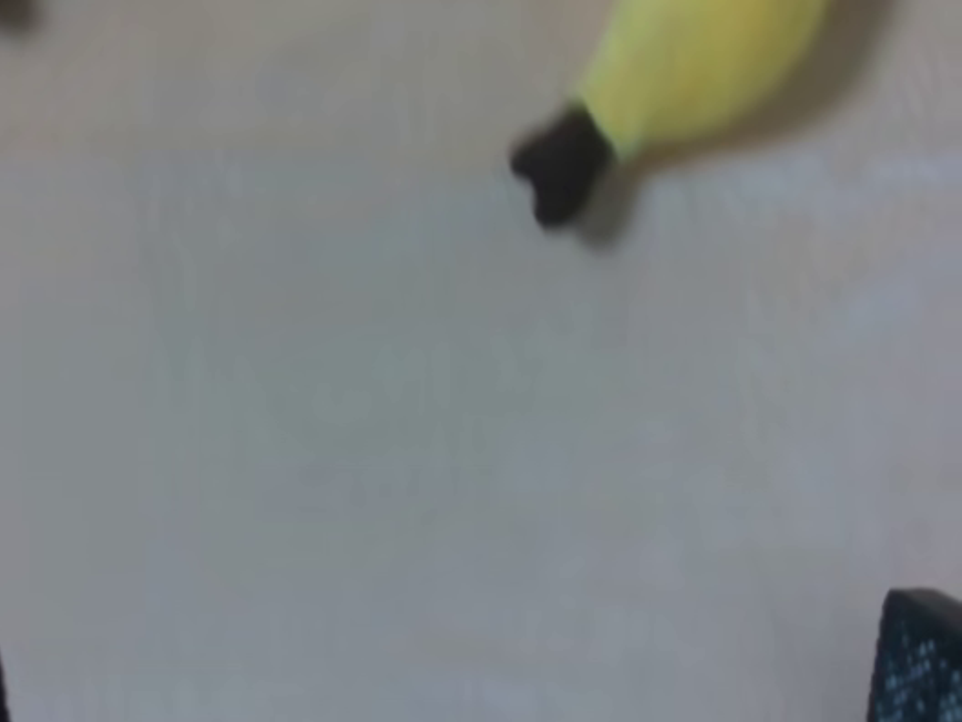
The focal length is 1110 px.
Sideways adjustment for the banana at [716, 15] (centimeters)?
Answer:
8.2 cm right, more or less.
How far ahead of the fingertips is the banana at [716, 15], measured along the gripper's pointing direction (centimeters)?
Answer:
17.6 cm along the approach axis.
